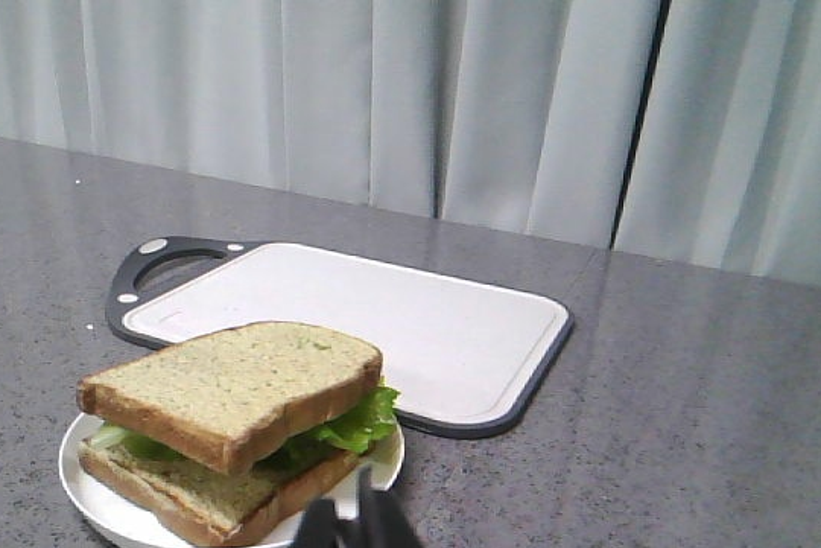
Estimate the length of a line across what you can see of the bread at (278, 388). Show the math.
Physical size: about 13.3 cm
Opposite edges: (137, 430), (380, 358)
Apparent size = sqrt((380 - 137)^2 + (430 - 358)^2) = 253 px
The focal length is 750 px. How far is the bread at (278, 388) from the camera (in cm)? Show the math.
Depth = focal length * physical size / apparent size = 750 * 13.3 / 253 = 39.4 cm
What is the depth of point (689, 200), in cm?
74.7
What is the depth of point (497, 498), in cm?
40.6
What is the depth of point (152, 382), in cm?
37.8
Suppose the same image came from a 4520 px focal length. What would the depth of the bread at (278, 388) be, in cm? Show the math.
Depth = focal length * physical size / apparent size = 4520 * 13.3 / 253 = 237.6 cm
